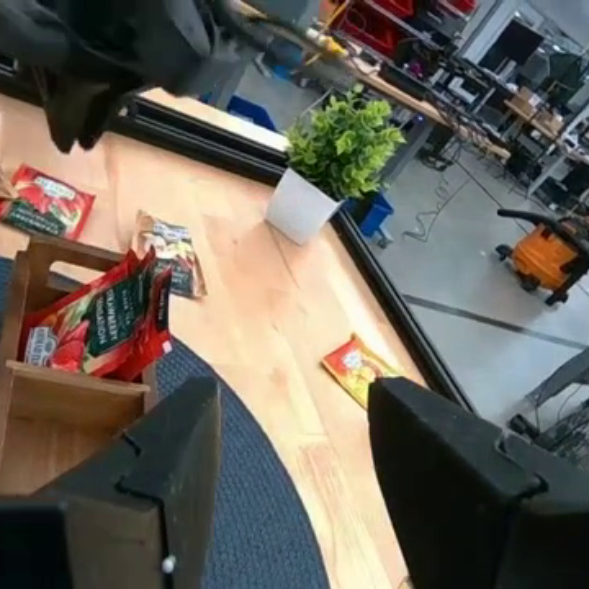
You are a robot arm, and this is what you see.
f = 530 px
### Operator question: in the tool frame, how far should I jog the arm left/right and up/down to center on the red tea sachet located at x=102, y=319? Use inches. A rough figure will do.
left 3, then down 2

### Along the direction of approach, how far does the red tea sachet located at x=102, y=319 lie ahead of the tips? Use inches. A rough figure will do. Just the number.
6

